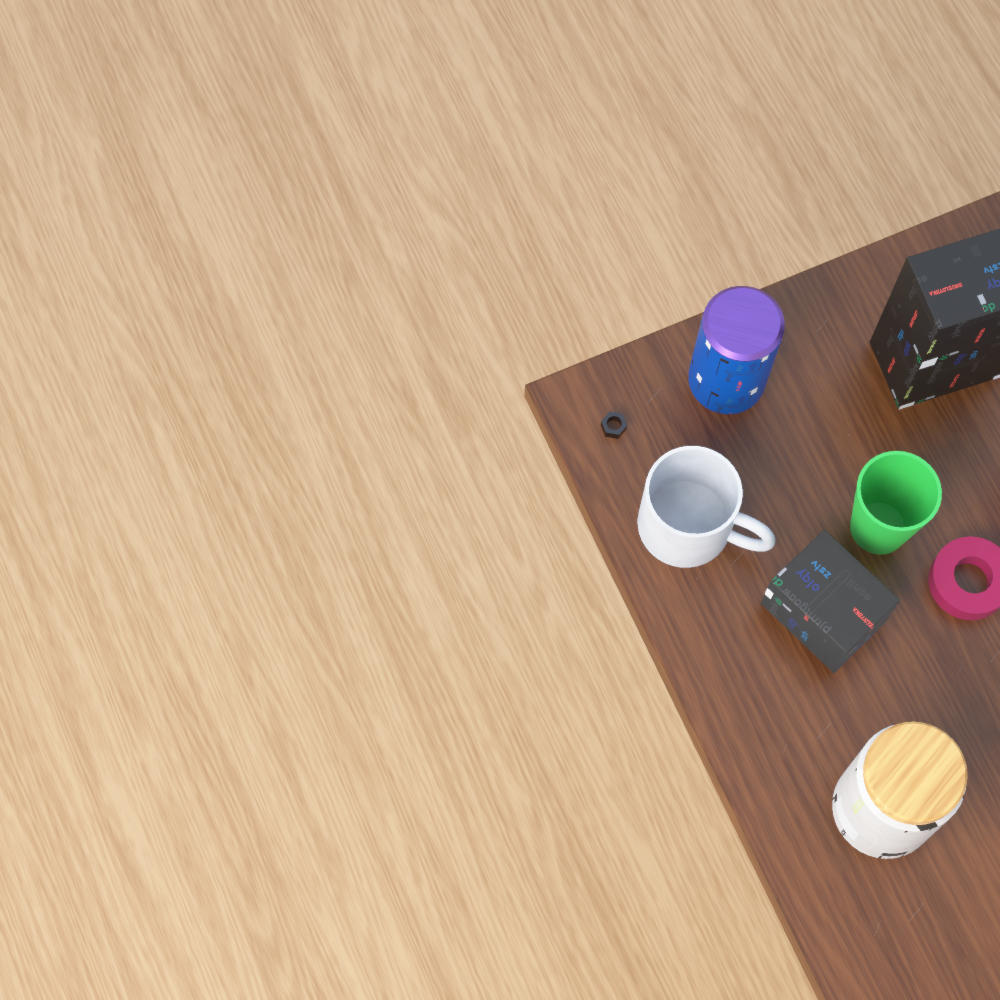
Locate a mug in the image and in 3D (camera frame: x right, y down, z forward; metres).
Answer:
[695, 509], at (0.163, 0.008, 1.803)

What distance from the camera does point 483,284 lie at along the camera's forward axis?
286.1cm

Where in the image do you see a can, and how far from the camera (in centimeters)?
(735, 349), 172.4 centimeters

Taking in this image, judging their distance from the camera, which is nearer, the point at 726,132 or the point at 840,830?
the point at 840,830

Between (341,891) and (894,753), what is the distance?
1136 mm

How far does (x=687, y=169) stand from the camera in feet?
9.593

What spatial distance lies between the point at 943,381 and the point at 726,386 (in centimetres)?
18.7

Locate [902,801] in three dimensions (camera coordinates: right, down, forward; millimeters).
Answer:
(295, 221, 1588)

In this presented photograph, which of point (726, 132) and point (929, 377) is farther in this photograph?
point (726, 132)

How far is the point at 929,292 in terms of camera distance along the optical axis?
1.694 meters

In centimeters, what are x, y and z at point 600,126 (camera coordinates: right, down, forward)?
(13.6, -50.7, 294.4)

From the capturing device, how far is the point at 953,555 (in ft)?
5.834

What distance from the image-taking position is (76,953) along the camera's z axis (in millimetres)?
2559

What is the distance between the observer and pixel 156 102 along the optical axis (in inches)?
115.89

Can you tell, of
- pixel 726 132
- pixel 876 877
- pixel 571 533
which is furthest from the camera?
pixel 726 132

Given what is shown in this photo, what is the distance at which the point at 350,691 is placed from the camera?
2.672 meters

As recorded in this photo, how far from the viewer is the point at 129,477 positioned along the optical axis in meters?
2.761

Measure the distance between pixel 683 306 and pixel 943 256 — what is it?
1.157 m

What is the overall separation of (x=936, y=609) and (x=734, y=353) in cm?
27.5
